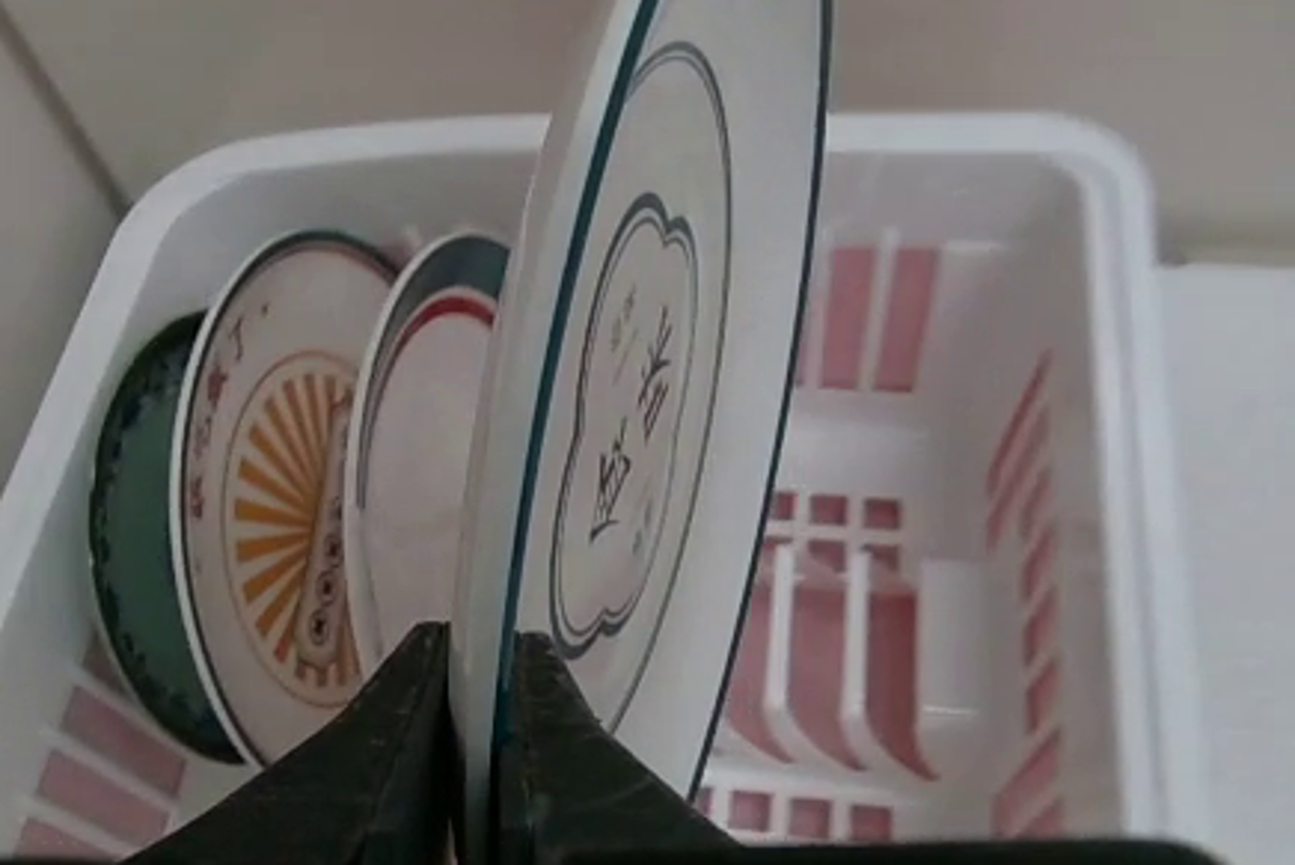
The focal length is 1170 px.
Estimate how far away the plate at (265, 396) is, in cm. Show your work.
Physical size ≈ 14.7 cm
Opposite edges: (251, 758), (293, 237)
Size in pixels = √((293 − 251)² + (758 − 237)²) = 523 px
Distance = focal length × physical size ÷ size in pixels = 1170 × 14.7 ÷ 523 = 32.9 cm
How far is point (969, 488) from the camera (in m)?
0.415
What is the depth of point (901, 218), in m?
0.362
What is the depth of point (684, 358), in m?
0.210
